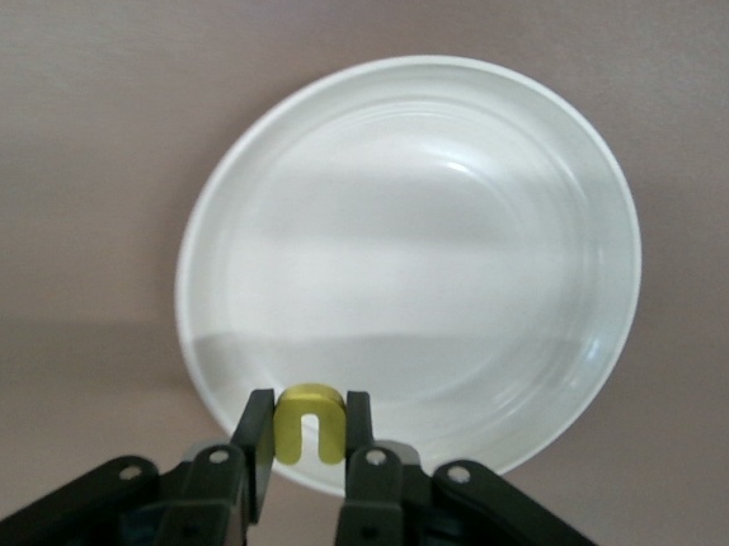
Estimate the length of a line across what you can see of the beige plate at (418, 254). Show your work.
Real size ≈ 19.4 cm
Edge pixels: (191, 216), (637, 298)
Apparent size = √((637 − 191)² + (298 − 216)²) = 453 px
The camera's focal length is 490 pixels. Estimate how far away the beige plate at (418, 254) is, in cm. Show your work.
Distance from the camera = focal length × real size / apparent size = 490 × 19.4 / 453 = 21.0 cm
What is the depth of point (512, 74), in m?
0.186
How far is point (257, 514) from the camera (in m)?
0.131
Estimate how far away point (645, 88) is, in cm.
22.0
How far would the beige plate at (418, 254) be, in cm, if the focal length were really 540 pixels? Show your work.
Distance from the camera = focal length × real size / apparent size = 540 × 19.4 / 453 = 23.1 cm
